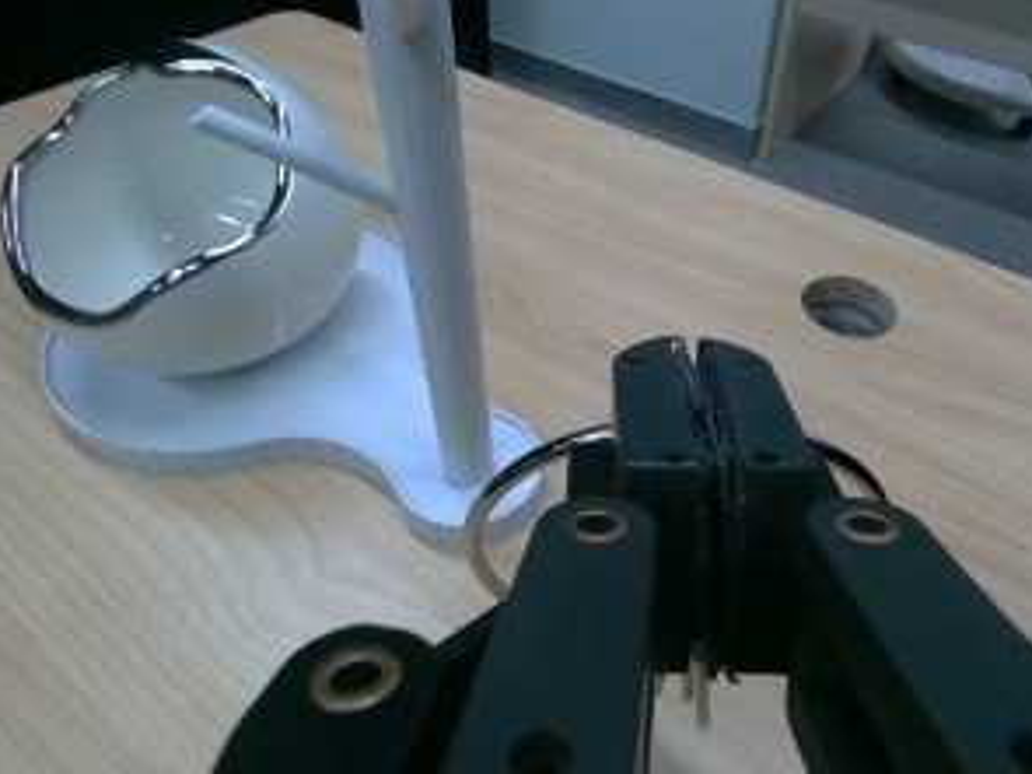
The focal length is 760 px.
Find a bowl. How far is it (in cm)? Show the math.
Location: (229, 250)
Edge pixels: (69, 338), (307, 100)
Size in the image = sqrt((307 - 69)^2 + (338 - 100)^2) = 337 px
Real size ≈ 12.4 cm
Depth = focal length * real size / size in the image = 760 * 12.4 / 337 = 28.0 cm
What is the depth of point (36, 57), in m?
1.093
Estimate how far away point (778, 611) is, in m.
0.082
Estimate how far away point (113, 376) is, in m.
0.324
